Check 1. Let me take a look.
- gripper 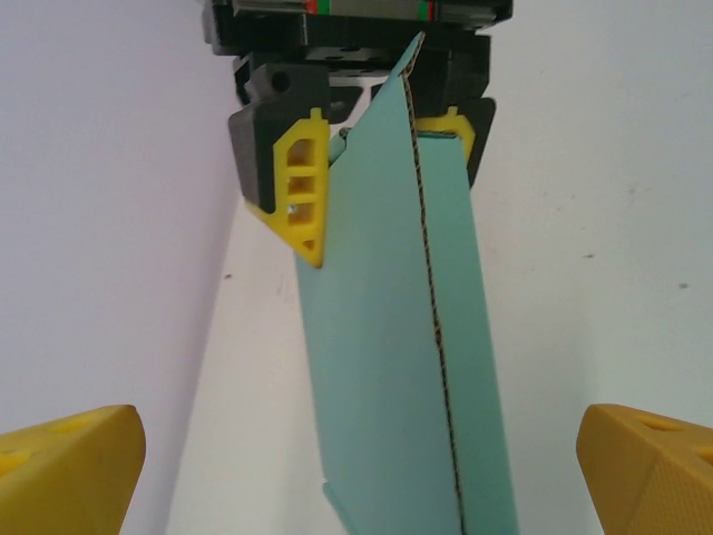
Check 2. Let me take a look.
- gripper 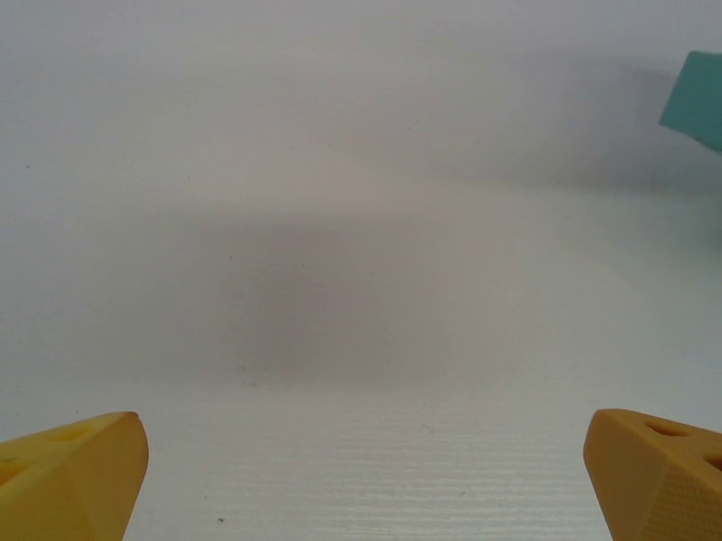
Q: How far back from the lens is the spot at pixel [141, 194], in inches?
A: about 10.1 in
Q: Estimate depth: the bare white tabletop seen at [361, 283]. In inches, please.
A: about 9.8 in
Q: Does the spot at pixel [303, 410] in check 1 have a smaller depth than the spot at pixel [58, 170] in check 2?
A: no
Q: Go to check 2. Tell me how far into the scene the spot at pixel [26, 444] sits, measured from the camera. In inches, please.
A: about 3.0 in
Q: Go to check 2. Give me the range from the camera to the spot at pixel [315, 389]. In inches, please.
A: about 9.0 in
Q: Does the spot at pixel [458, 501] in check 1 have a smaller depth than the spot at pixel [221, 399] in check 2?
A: yes
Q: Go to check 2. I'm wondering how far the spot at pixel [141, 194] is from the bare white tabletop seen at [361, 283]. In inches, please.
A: about 5.5 in
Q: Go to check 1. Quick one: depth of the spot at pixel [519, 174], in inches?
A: about 11.6 in
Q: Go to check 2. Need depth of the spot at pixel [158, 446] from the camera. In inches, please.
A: about 8.3 in
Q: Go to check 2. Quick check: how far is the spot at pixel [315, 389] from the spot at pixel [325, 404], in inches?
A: about 0.4 in
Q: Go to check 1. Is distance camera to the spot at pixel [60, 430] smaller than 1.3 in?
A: no
